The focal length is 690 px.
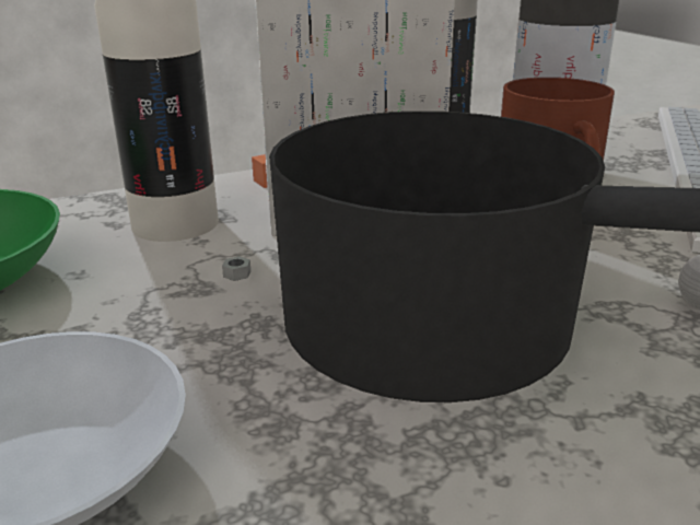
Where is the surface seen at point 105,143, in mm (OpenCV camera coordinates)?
(-356, -173, 1009)

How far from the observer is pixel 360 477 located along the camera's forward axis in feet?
1.11

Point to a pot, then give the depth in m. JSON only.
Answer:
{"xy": [444, 271], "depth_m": 0.350}

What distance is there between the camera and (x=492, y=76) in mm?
1229

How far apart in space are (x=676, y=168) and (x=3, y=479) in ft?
2.12

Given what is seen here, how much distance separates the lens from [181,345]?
444mm

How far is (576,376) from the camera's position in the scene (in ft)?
1.34

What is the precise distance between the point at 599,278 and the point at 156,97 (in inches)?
14.28

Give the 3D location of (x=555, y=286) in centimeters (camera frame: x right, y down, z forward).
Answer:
(11.2, 1.3, 37.7)

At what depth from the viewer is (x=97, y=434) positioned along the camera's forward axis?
0.36 m

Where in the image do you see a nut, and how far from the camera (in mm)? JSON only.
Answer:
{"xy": [236, 268], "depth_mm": 517}

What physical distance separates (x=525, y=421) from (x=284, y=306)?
0.532 ft

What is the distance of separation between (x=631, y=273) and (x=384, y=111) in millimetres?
229

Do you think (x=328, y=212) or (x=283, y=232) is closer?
(x=328, y=212)

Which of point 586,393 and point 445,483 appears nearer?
point 445,483

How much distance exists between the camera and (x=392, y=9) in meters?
0.52

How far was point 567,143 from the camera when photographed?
17.86 inches

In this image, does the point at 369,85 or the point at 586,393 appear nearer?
the point at 586,393

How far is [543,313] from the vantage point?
381 mm
